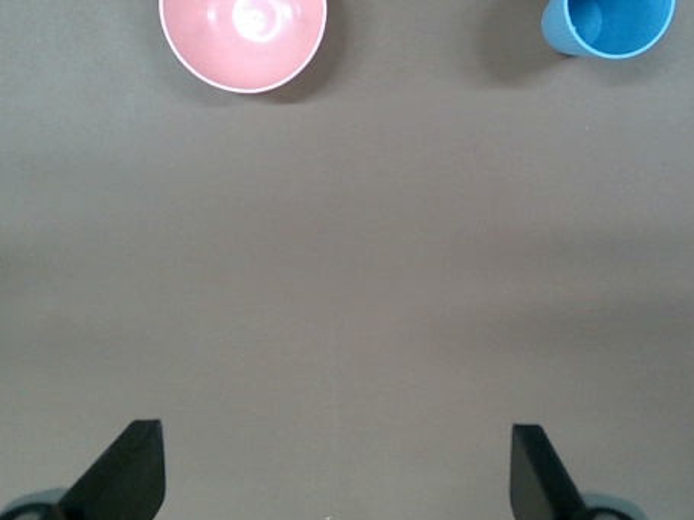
**What's the depth to the cloth @ 334,479? A rough figure will do. Reply in plain English.**
I'd say 61 cm.

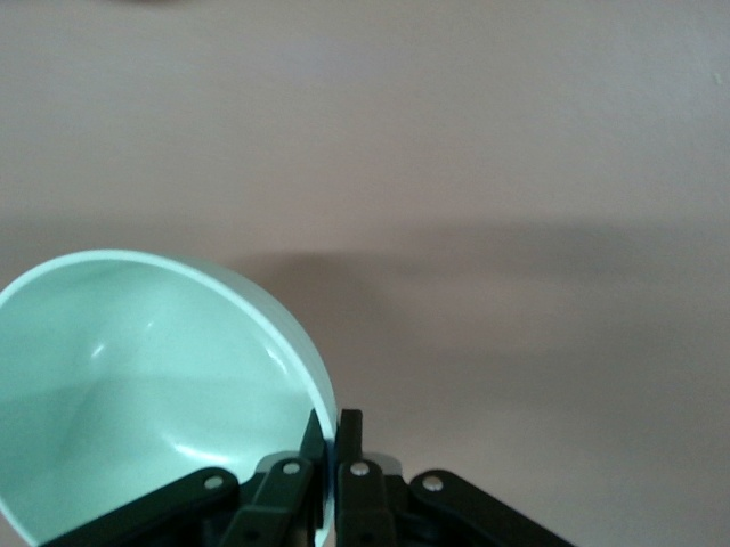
**What's the depth to the green bowl @ 149,389? A rough figure will do. Reply in plain English.**
I'd say 19 cm.

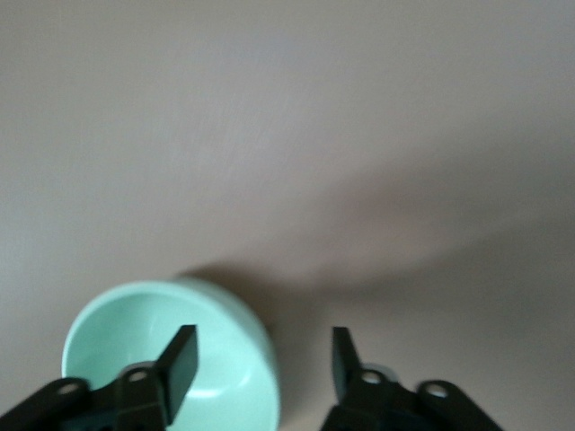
**What's the depth to the surface at 269,54? A rough figure will do. Reply in plain English.**
I'd say 21 cm.

